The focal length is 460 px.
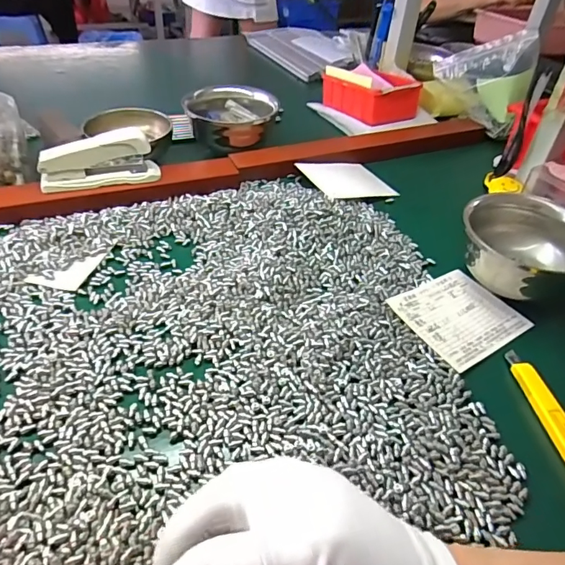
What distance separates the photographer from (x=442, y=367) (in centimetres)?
37.5

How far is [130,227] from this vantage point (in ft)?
1.603

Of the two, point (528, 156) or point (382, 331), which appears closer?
point (382, 331)

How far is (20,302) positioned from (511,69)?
674 millimetres

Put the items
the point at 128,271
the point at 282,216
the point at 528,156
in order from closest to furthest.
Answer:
1. the point at 128,271
2. the point at 282,216
3. the point at 528,156

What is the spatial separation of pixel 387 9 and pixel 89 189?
0.547 meters

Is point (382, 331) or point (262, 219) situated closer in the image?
point (382, 331)

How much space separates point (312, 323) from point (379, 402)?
8.7cm

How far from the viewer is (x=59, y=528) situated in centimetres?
26.3

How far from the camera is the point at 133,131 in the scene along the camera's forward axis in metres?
0.500

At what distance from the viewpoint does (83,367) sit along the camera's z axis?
14.04 inches

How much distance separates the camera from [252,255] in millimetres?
465

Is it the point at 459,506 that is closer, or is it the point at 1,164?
the point at 459,506

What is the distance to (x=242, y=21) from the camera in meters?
1.842

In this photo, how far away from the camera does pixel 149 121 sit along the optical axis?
23.77 inches

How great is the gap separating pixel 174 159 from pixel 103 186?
13.2 centimetres

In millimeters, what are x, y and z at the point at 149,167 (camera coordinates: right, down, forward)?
(-155, -133, 536)

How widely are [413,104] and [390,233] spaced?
0.298 meters

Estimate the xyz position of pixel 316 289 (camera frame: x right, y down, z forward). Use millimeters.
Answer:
(33, 6, 440)

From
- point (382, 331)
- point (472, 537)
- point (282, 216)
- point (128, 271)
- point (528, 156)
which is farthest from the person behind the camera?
point (528, 156)

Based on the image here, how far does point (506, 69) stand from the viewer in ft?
2.106

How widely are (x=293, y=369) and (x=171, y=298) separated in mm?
132

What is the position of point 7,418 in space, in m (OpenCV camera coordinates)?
(-0.192, 0.095, 0.321)
